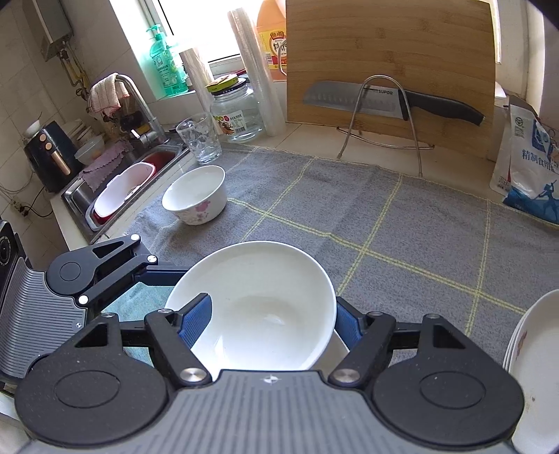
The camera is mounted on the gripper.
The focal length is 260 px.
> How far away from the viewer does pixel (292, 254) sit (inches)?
It's about 6.2in away.
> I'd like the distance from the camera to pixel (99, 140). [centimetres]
It's roughly 92.7cm from the lens.
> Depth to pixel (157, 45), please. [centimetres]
Looks like 64.3cm.
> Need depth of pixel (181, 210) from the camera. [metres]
About 0.353m from the camera.
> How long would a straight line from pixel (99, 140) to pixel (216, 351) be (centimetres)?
That's roughly 119.0cm.
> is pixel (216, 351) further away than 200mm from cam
no
